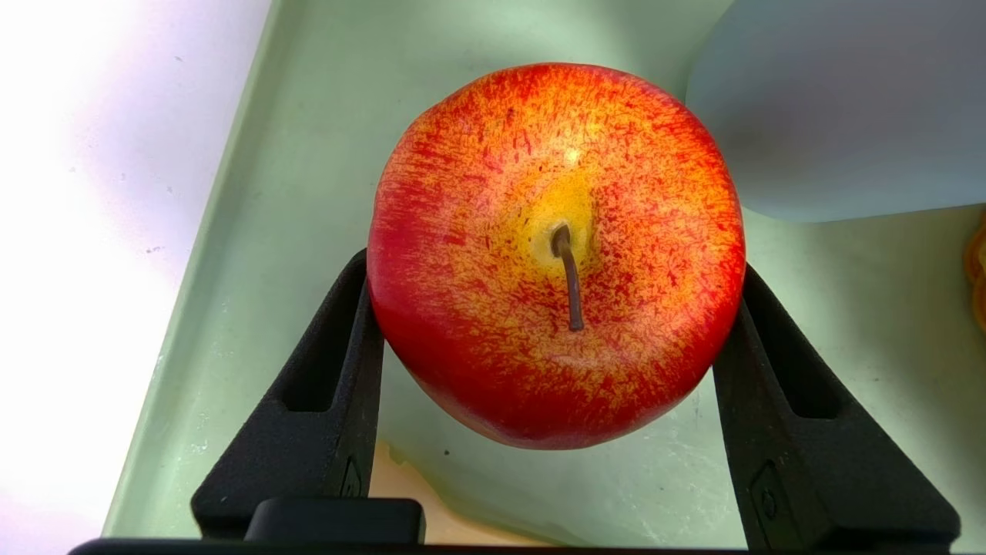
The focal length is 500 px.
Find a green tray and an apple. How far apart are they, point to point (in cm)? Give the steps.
Green tray: at (364, 60), depth ≈ 15.6 cm
Apple: at (556, 251), depth ≈ 8.1 cm
Gap across the image ≈ 8.2 cm
Depth gap = 15.6 − 8.1 = 7.5 cm
Straight-line distance = √(gap across the image² + depth gap²) = √(8.2² + 7.5²) = 11.1 cm
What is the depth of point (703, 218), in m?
0.084
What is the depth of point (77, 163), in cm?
15.8
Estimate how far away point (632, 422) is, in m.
0.086
